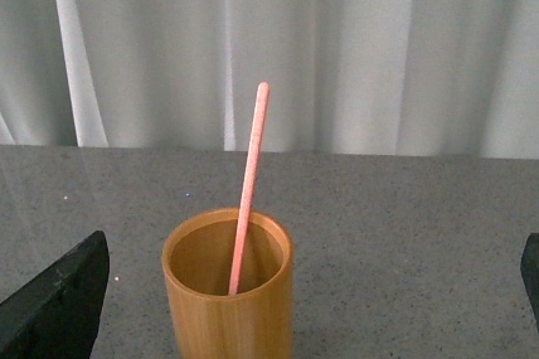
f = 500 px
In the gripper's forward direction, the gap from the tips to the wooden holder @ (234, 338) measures 12.2 cm.
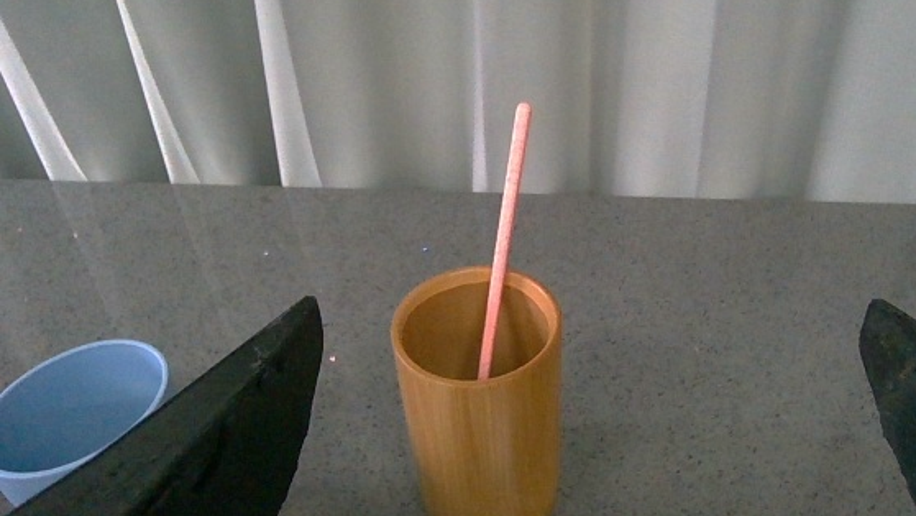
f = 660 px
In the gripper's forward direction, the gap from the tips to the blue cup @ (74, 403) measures 15.7 cm.
